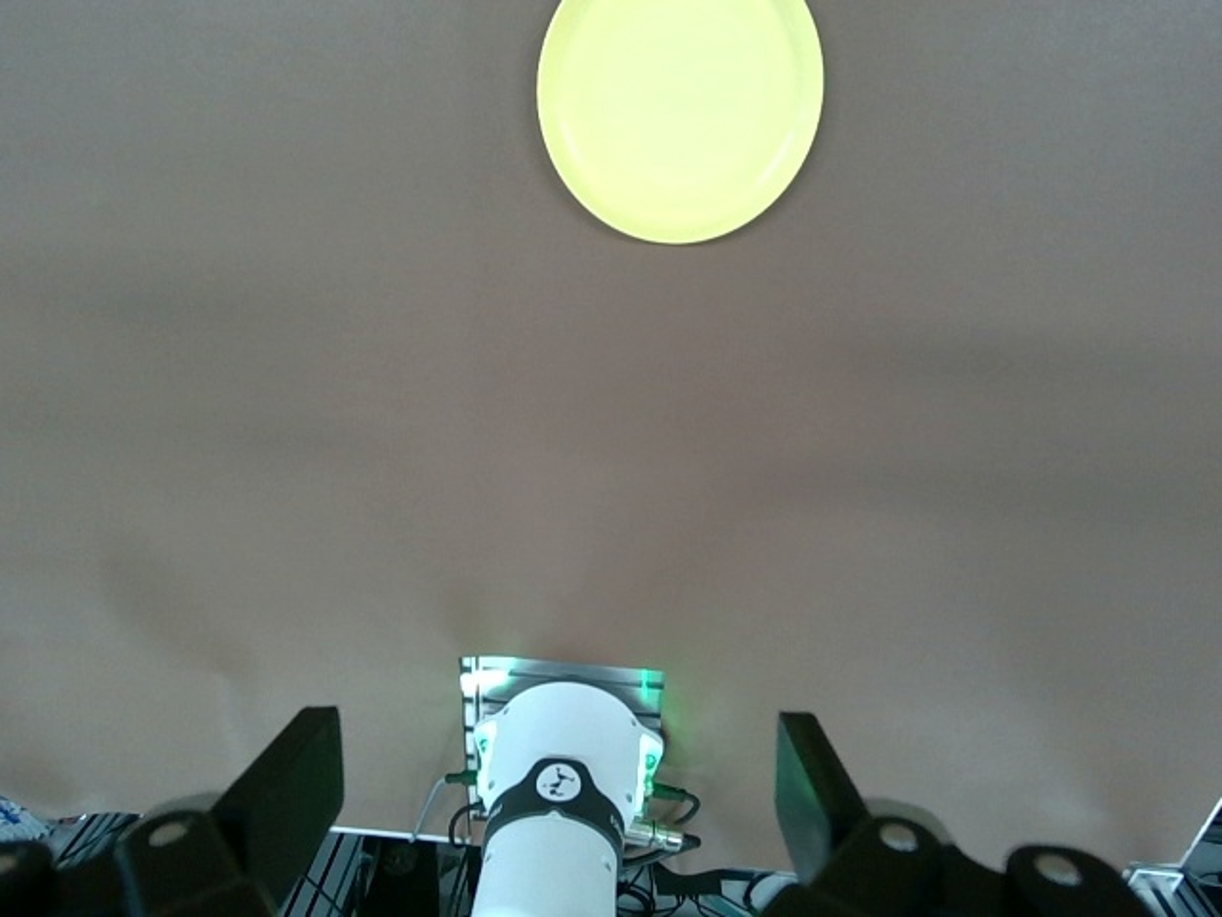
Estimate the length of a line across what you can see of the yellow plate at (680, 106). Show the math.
Physical size ≈ 18.1 cm
Edge pixels: (541, 122), (816, 122)
Apparent size = 816 − 541 = 275 px
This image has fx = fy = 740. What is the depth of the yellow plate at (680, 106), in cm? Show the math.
Depth = focal length × physical size / apparent size = 740 × 18.1 / 275 = 48.7 cm
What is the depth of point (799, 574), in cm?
63.9
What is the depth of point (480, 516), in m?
0.632
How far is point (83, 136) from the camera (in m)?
0.520
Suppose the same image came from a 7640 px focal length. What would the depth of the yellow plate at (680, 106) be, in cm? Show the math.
Depth = focal length × physical size / apparent size = 7640 × 18.1 / 275 = 502.9 cm
